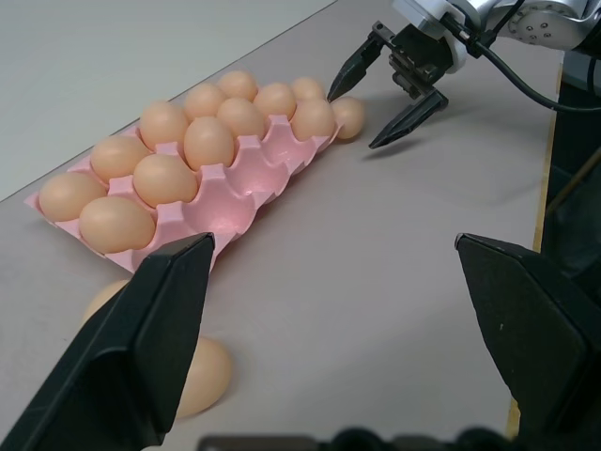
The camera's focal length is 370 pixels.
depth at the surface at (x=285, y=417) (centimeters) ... 19
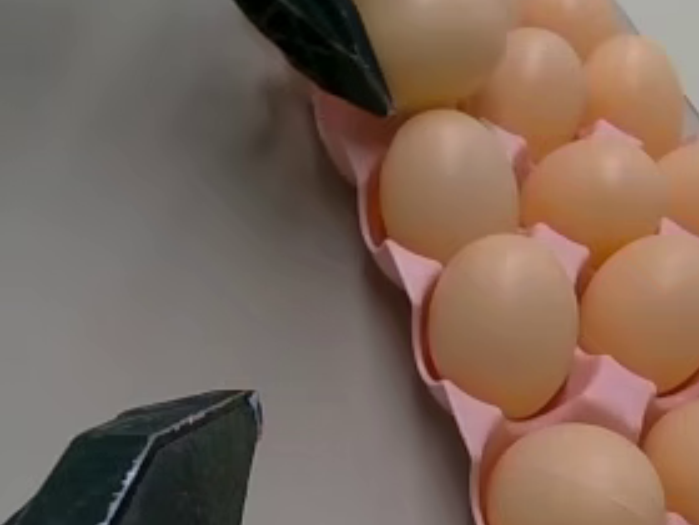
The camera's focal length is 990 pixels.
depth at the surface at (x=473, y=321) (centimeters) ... 24
